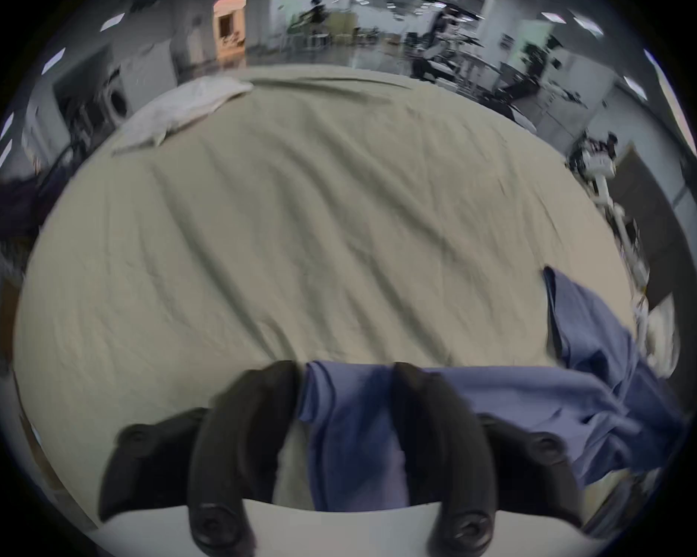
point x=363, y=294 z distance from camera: 12.9 cm
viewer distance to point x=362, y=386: 11.4 cm
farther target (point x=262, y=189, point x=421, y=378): point x=262, y=189
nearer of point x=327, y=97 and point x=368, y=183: point x=368, y=183
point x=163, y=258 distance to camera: 12.7 cm
